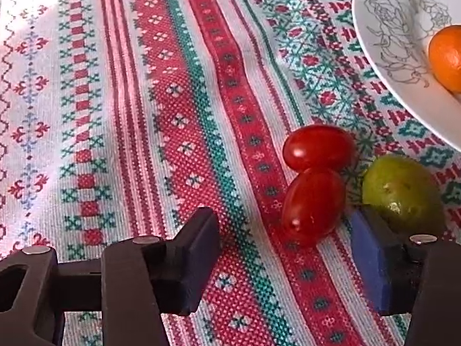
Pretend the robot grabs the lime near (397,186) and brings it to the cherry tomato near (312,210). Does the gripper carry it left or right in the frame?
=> left
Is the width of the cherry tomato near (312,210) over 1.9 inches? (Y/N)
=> N
